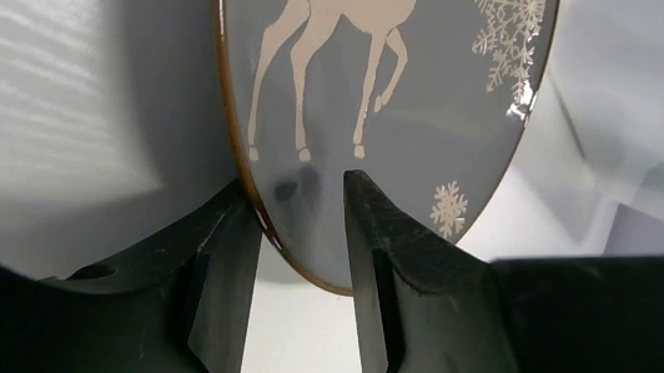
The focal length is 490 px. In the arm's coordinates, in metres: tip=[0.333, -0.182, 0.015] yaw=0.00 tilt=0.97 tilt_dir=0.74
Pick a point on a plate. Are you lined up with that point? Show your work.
Plate: at (388, 5)
Where the gripper would land if it went straight down: (293, 175)
Offset right in the image ≈ 0.047 m
Offset up in the image ≈ 0.049 m
Image right, in the arm's axes = (cos(yaw), sin(yaw)) = (cos(0.00), sin(0.00)) = (1.000, 0.000)
Image up, in the arm's axes = (-sin(yaw), cos(yaw)) = (0.000, 1.000)
Move = offset right * image right + offset up * image up = 0.047 * (1.000, 0.000) + 0.049 * (0.000, 1.000) = (0.047, 0.049) m
Target = tip + move = (0.333, -0.182) + (0.047, 0.049) = (0.380, -0.133) m
Length of the move = sqrt(0.047^2 + 0.049^2) = 0.068 m
Lined up (within 0.02 m)? 0.068 >= 0.02, so no
